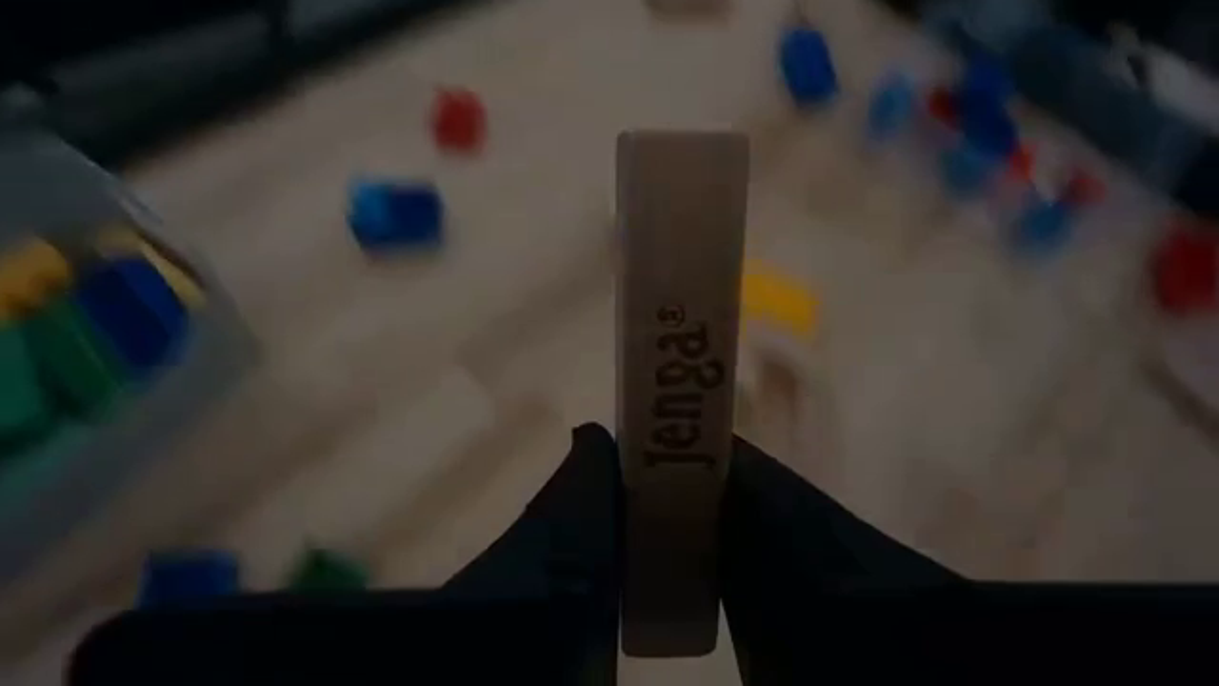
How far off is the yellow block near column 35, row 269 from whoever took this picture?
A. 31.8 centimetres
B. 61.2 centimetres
A

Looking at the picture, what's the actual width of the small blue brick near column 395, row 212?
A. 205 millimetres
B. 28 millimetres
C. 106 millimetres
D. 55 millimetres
D

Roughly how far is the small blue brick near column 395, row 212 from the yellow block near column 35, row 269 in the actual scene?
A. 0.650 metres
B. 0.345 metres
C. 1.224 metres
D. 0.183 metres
D

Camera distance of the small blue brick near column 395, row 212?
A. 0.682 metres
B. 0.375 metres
B

